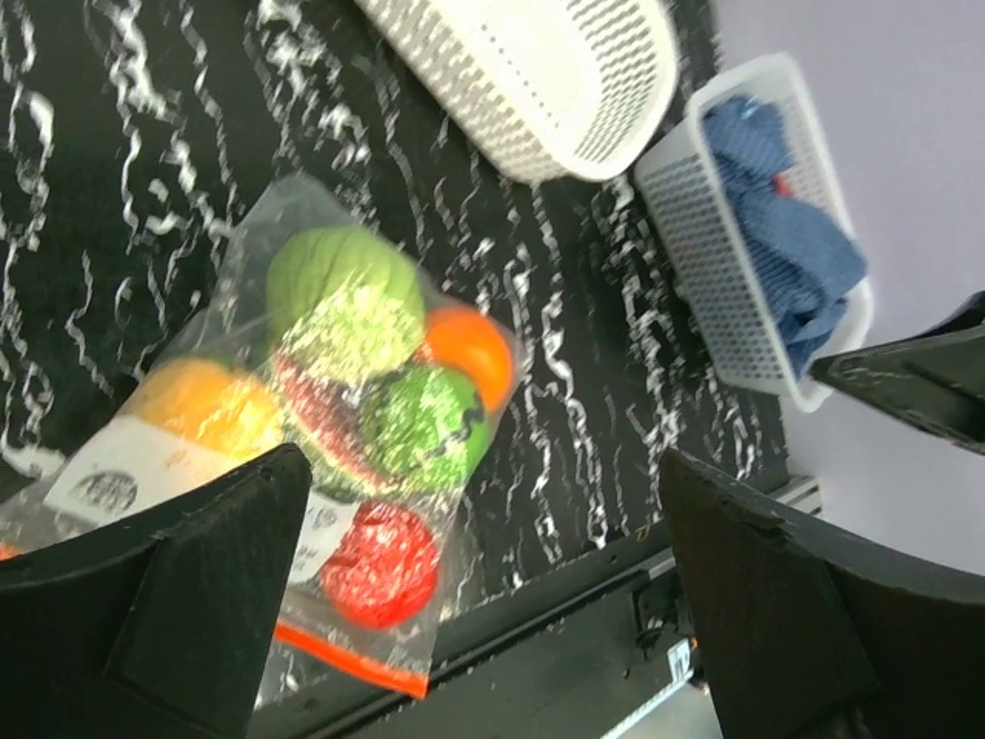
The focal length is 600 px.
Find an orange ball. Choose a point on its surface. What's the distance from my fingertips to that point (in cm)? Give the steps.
Where the fingertips would meet: pixel (487, 453), depth ≈ 14.9 cm
Orange ball: pixel (464, 339), depth ≈ 40.5 cm
Forward = object depth - fingertip depth = 40.5 - 14.9 = 25.6 cm
Right of the fingertips ≈ -1.9 cm
Down from the fingertips ≈ -4.3 cm
Distance = sqrt(forward^2 + right^2 + down^2) = sqrt(25.6^2 + (-1.9)^2 + (-4.3)^2) = 26.0 cm
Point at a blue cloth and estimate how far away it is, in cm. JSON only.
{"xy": [805, 260], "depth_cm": 56.9}
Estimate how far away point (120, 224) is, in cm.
34.8
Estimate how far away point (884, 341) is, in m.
0.743
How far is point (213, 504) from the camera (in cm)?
10.0
